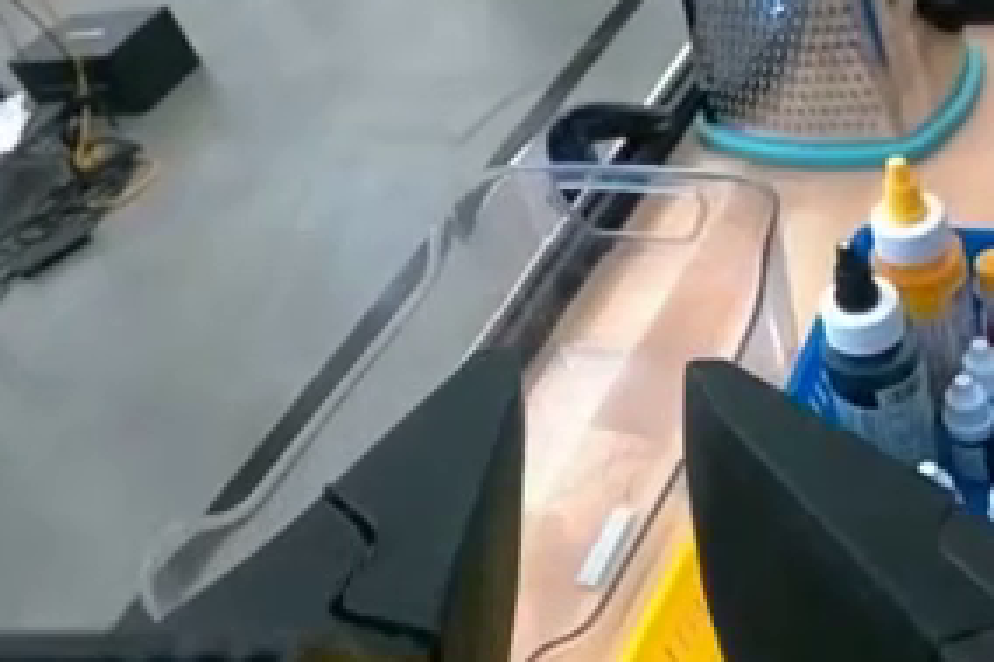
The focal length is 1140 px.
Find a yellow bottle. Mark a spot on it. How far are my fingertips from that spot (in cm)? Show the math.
Where the fingertips would meet: pixel (605, 401), depth ≈ 11.0 cm
Yellow bottle: pixel (915, 239), depth ≈ 41.3 cm
Ahead = object depth - fingertip depth = 41.3 - 11.0 = 30.3 cm
Right of the fingertips ≈ 14.1 cm
Down from the fingertips ≈ -0.6 cm
Total distance = √(ahead² + right² + down²) = √(30.3² + 14.1² + (-0.6)²) = 33.4 cm
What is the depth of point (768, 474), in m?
0.08
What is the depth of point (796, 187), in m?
0.61
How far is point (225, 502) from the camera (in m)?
1.87
